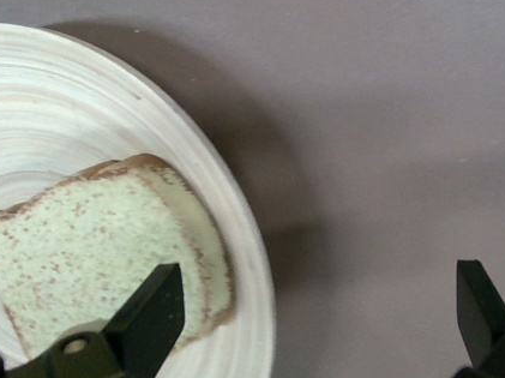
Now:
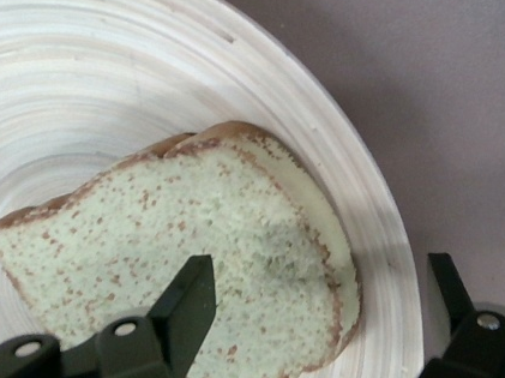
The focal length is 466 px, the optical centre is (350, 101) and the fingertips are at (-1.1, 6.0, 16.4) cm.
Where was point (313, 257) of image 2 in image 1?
[190, 256]
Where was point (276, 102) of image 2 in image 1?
[172, 142]
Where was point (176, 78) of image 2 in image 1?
[105, 120]
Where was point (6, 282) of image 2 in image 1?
out of view
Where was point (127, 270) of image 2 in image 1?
[64, 261]
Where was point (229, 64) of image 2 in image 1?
[139, 114]
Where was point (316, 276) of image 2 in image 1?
[193, 270]
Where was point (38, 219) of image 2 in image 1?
[0, 220]
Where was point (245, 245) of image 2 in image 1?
[145, 246]
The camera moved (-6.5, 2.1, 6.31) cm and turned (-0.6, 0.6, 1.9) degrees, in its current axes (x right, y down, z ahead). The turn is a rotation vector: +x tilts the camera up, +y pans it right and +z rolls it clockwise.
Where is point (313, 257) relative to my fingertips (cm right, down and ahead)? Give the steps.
Match in image 1: (190, 256)
Lens distortion: small
Without the rotation = (190, 256) rotated by (0.6, -0.6, -1.9) degrees = (190, 256)
Shift in x = 190 - 313 = -123 px
Pixels from centre = 190 - 350 = -160 px
Depth = (focal length * move right - pixels from centre * move ahead) / shift = (466 * (-6.5) - (-160) * 6.31) / (-123) = (-3029 - (-1009.6)) / (-123) = -2019.4 / (-123) = 16.4 cm
Right of the camera = (x - centre x) * depth / focal length = (313 - 350) * 16.4 / 466 = -1.3 cm
Down from the camera = (y - centre y) * depth / focal length = (257 - 101) * 16.4 / 466 = 5.5 cm
Offset = (right, down, depth) - fingertips = (-1.3, 5.5, 16.4) - (-1.1, 6.0, 16.4) = (-0.2, -0.5, 0.0) cm
Between the fingers? yes
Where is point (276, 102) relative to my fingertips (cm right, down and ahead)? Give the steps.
Match in image 1: (172, 142)
Lens distortion: small
Without the rotation = (172, 142) rotated by (0.6, -0.6, -1.9) degrees = (168, 143)
Shift in x = 168 - 276 = -108 px
Pixels from centre = 168 - 350 = -182 px
Depth = (focal length * move right - pixels from centre * move ahead) / shift = (466 * (-6.5) - (-182) * 6.31) / (-108) = (-3029 - (-1148.42)) / (-108) = -1880.58 / (-108) = 17.4 cm
Right of the camera = (x - centre x) * depth / focal length = (276 - 350) * 17.4 / 466 = -2.8 cm
Down from the camera = (y - centre y) * depth / focal length = (102 - 101) * 17.4 / 466 = 0.0 cm
Offset = (right, down, depth) - fingertips = (-2.8, 0.0, 17.4) - (-1.1, 6.0, 16.4) = (-1.7, -6.0, 1.0) cm
Between the fingers? no
